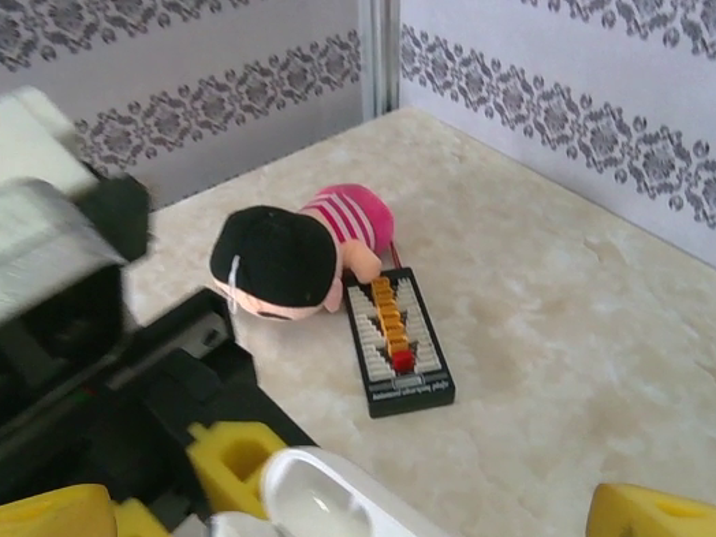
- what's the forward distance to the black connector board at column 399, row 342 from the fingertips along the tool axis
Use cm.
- roughly 30.9 cm
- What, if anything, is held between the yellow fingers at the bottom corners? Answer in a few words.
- Nothing
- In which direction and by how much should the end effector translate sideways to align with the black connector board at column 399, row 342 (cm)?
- right 4.2 cm
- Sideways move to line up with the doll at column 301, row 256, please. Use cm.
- left 3.7 cm
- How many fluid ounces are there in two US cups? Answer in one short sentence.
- Two US cups equal 16 US fluid ounces.
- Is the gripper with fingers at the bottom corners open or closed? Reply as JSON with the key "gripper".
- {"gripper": "open"}
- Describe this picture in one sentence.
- A soft doll with a black cap and a pink striped top lies beside a black board with white, orange and red pieces on a beige marbled surface, with patterned walls behind and blurry black, white and yellow machine parts in the foreground.
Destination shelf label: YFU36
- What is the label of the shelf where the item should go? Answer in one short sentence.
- The item should go to the shelf labelled YFU36.
